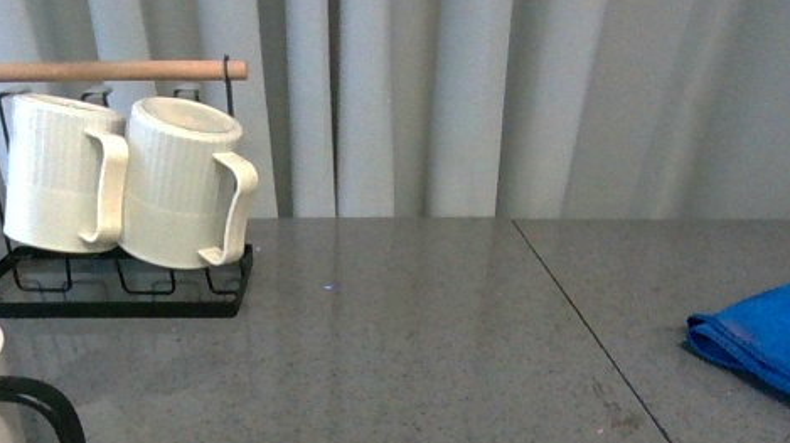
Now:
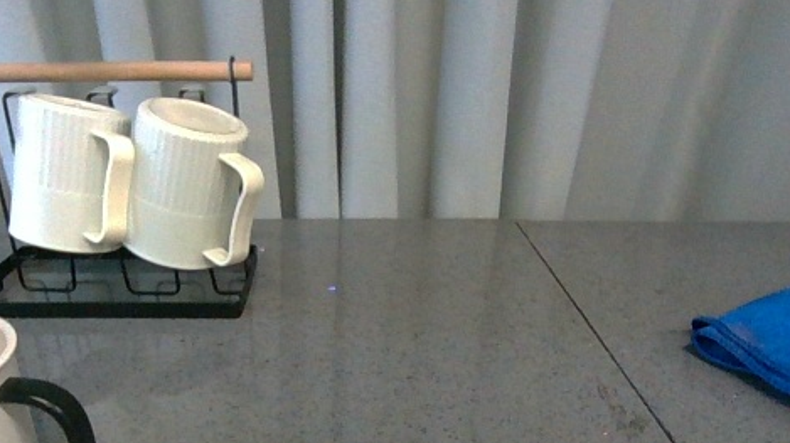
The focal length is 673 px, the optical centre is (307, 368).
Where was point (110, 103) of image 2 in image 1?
[105, 103]
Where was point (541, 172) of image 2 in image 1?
[537, 171]
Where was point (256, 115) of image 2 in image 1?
[251, 114]
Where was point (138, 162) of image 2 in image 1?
[133, 161]
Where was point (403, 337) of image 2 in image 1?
[398, 336]
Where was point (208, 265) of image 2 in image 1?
[203, 264]
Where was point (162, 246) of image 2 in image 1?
[157, 246]
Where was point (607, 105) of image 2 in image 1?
[602, 103]
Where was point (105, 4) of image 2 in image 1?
[100, 4]
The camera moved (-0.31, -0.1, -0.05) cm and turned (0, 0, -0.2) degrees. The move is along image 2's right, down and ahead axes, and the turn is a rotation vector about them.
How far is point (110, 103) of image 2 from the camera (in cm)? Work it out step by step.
Match in image 1: (105, 103)
Lens distortion: small
With the camera's turn undone = (105, 103) rotated by (0, 0, 0.2) degrees = (106, 102)
Shift in x = 106 - 110 = -4 px, too small to triangulate
Estimated depth ≈ 52.5 cm
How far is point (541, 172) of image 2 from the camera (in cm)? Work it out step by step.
Match in image 1: (537, 171)
Lens distortion: small
With the camera's turn undone = (537, 171) rotated by (0, 0, 0.2) degrees = (538, 172)
Shift in x = 538 - 541 = -3 px, too small to triangulate
Estimated depth ≈ 73.1 cm
